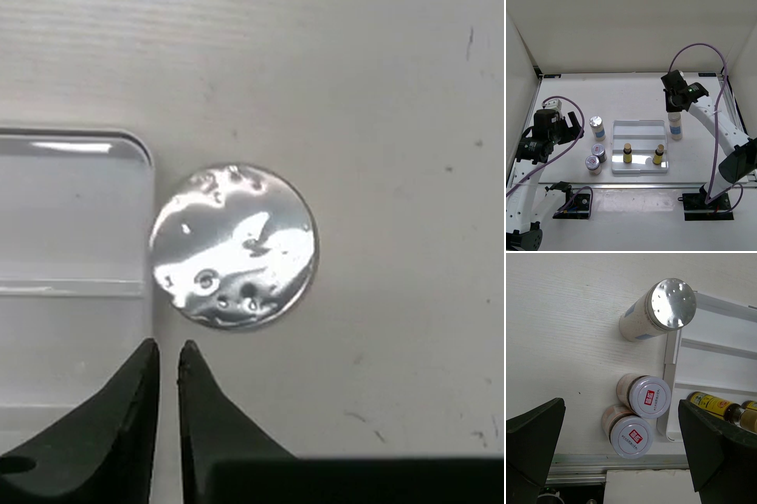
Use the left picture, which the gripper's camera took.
**Question:** Not the length, the width: how wide is the silver lid at column 236, row 248? (in millimetres) Just the number.
**Answer:** 98

